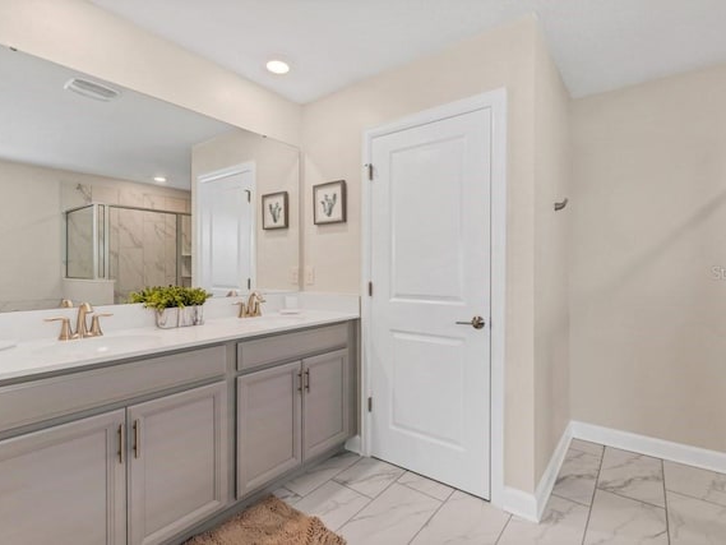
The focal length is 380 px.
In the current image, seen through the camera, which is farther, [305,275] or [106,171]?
[305,275]

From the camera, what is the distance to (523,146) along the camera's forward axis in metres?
1.81

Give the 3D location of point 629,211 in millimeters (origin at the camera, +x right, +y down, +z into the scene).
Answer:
(1776, -407, 2464)

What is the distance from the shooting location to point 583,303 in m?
2.63

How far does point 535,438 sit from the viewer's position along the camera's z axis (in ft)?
5.87

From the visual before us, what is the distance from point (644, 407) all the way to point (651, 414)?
0.05 metres

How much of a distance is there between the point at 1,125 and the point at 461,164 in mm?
2050

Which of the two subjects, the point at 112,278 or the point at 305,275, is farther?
the point at 305,275

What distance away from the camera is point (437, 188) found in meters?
2.09

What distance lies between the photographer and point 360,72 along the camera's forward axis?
2.36 meters

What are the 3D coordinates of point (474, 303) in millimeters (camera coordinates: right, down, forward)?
(581, 160, 1965)

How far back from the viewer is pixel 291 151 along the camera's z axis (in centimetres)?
274

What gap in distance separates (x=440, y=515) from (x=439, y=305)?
102 centimetres

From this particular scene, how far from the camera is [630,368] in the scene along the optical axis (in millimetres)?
2475

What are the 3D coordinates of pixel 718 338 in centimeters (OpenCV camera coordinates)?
(213, 40, 219)

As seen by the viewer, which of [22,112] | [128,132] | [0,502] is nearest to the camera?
[0,502]

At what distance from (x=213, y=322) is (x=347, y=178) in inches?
47.8

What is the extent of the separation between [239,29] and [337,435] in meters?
2.30

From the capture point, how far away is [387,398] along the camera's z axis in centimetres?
232

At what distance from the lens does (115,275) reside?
6.48 feet

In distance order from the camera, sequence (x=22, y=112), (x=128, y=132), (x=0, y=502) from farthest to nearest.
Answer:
1. (x=128, y=132)
2. (x=22, y=112)
3. (x=0, y=502)

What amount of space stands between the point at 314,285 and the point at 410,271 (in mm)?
799

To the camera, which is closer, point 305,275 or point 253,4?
point 253,4
